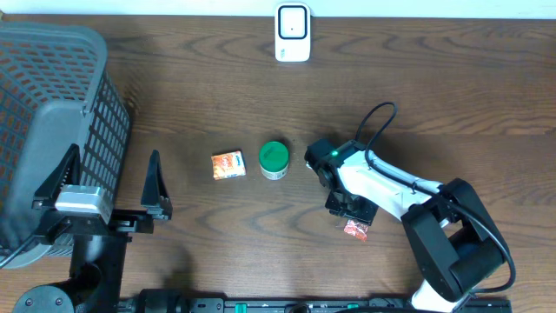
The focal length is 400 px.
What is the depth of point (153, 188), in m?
0.457
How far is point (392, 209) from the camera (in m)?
0.552
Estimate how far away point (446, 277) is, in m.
0.460
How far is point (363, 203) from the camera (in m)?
0.782
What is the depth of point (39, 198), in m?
0.440
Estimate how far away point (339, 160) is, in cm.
64.8
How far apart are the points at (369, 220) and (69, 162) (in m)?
0.544
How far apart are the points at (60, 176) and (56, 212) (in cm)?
4.3
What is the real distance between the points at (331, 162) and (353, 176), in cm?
5.5
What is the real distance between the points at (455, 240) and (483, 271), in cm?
4.6
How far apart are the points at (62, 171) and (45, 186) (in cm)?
2.4
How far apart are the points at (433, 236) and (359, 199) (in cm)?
29.4
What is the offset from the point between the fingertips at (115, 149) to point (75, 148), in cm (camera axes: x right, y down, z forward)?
-4.7, -0.1, -0.6
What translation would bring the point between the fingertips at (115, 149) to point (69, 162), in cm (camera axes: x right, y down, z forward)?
-4.9, 1.6, -1.6
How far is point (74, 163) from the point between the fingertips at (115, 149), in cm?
5.4
